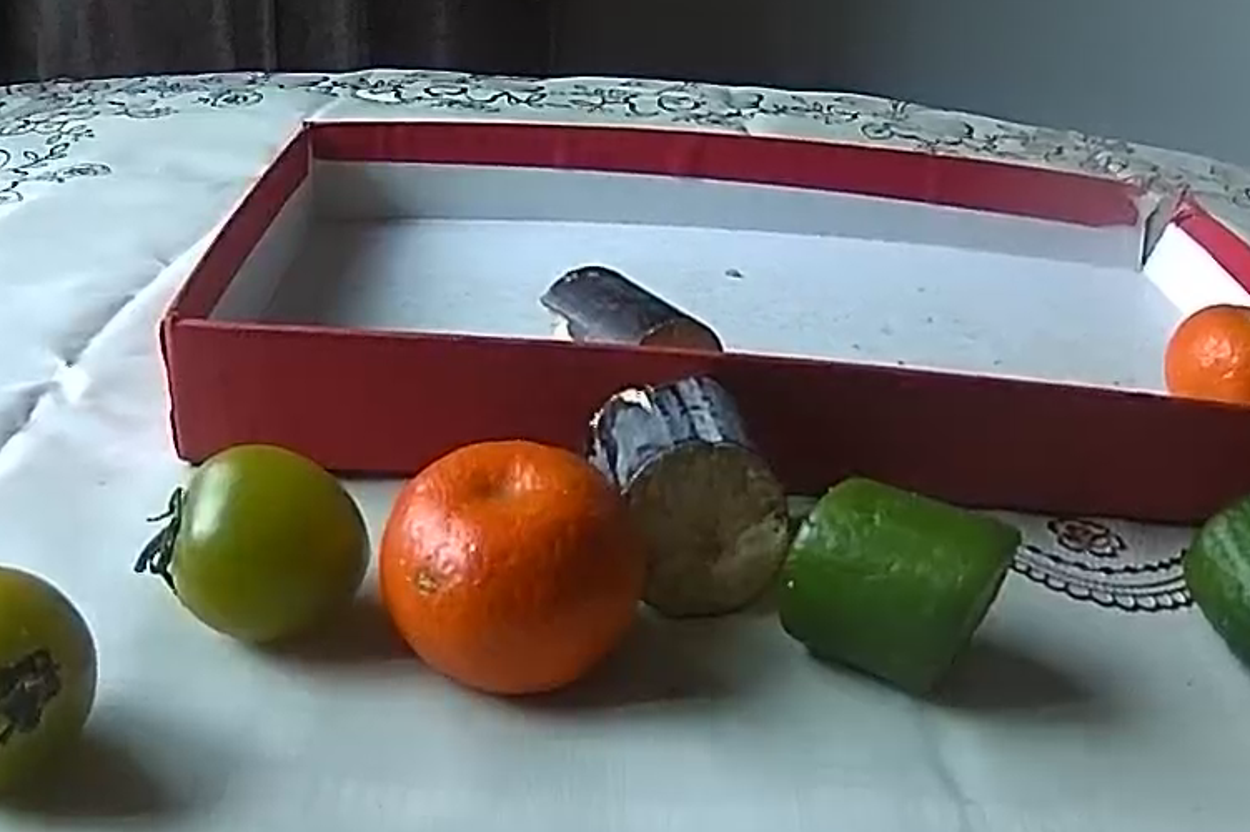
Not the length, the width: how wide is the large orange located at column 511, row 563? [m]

0.042 m

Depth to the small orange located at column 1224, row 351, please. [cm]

28.2 cm

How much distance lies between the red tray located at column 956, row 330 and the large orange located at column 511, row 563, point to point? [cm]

22.5 cm

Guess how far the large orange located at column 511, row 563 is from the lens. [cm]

19.6 cm

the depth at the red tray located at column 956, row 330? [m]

0.353 m

